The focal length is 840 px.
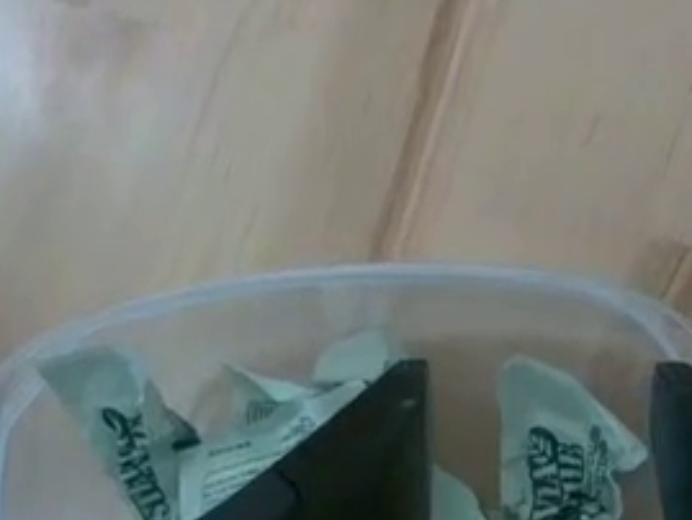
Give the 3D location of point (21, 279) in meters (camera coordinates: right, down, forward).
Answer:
(-0.086, 0.005, 0.240)

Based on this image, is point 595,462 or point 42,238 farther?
point 42,238

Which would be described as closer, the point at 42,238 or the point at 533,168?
the point at 533,168

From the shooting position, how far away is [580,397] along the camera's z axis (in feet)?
0.513

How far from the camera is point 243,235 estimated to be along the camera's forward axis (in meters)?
0.210

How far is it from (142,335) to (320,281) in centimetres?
5.1

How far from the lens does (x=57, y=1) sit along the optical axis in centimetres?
24.6

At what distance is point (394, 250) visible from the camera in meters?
0.191

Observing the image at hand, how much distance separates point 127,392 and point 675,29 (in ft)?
0.444

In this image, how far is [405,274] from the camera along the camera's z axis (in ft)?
0.619

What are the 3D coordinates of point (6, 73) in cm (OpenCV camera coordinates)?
(-9.5, -5.3, 25.1)

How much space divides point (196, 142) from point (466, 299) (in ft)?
0.273

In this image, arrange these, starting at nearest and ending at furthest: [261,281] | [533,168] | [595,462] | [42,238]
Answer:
[595,462] → [533,168] → [261,281] → [42,238]

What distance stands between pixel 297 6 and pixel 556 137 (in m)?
0.076

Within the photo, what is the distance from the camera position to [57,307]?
0.233 meters

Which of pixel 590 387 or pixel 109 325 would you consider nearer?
pixel 590 387

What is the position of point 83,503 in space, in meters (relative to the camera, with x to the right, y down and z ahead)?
(-0.065, 0.061, 0.222)

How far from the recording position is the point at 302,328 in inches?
7.84

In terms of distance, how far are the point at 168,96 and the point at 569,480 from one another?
0.140 m

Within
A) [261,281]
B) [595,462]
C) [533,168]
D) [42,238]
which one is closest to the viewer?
[595,462]

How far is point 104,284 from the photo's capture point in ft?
0.745

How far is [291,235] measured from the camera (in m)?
0.203

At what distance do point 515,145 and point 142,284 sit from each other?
0.102 metres
